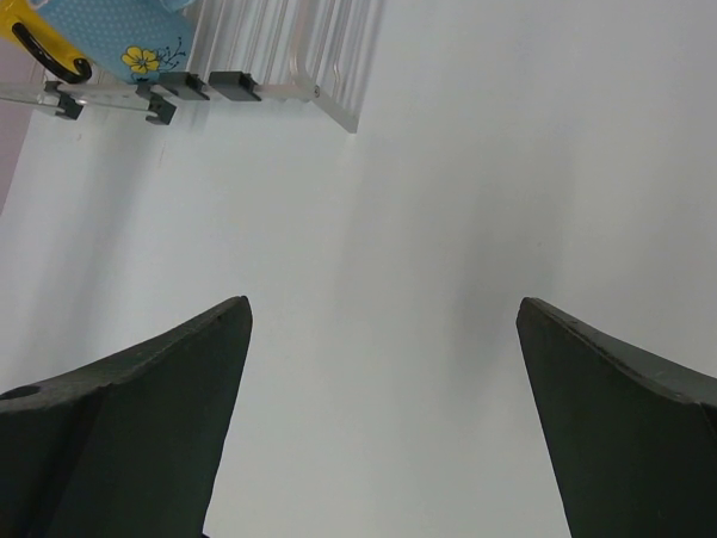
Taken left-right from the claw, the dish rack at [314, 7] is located five centimetres to the left.
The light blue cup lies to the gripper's left.
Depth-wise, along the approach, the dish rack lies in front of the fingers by twenty-five centimetres.
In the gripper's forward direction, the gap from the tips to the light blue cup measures thirty-one centimetres.
